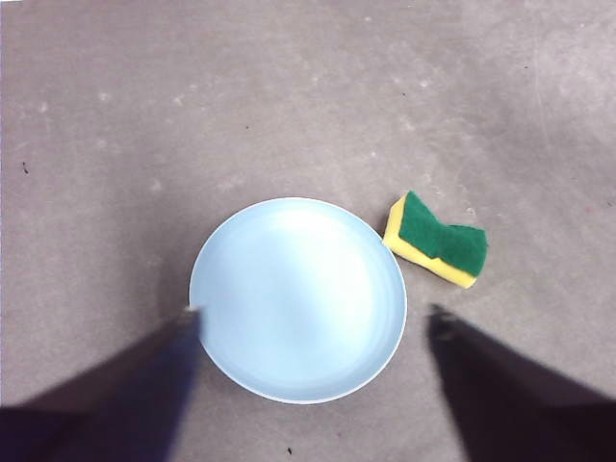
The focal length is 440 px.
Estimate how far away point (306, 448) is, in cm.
35.9
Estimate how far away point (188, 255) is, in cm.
42.9
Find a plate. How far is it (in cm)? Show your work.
Location: (298, 284)
Edge pixels: (190, 300), (405, 300)
Size in the image = 405 - 190 = 215 px
True size ~ 20.0 cm
Depth = focal length * true size / size in the image = 440 * 20.0 / 215 = 40.9 cm
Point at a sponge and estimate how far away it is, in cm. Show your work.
Location: (452, 250)
Edge pixels: (390, 215), (482, 265)
Size in the image = sqrt((482 - 390)**2 + (265 - 215)**2) = 105 px
True size ~ 10.2 cm
Depth = focal length * true size / size in the image = 440 * 10.2 / 105 = 42.7 cm
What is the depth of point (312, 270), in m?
0.436
